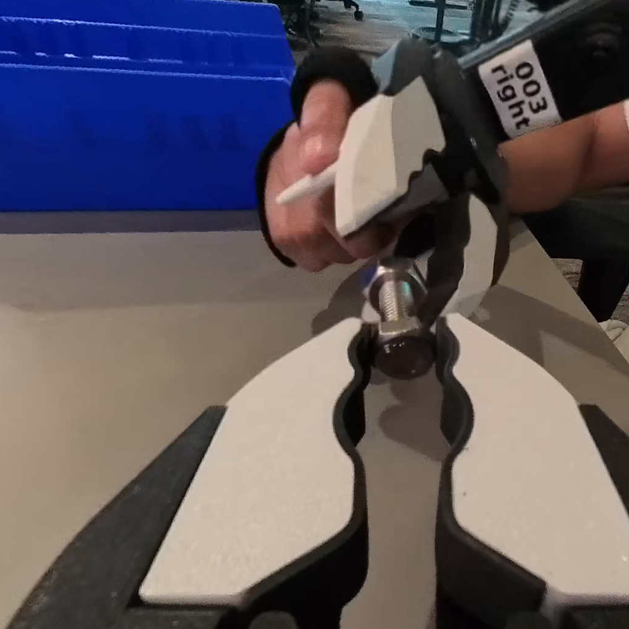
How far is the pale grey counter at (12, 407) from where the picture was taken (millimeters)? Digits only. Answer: 277
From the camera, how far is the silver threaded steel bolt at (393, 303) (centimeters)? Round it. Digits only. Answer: 13
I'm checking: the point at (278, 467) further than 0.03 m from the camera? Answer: yep
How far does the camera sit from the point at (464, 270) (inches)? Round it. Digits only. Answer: 7
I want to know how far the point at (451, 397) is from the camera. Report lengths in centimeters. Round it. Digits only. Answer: 10
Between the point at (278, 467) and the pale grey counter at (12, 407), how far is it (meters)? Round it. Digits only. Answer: 0.24
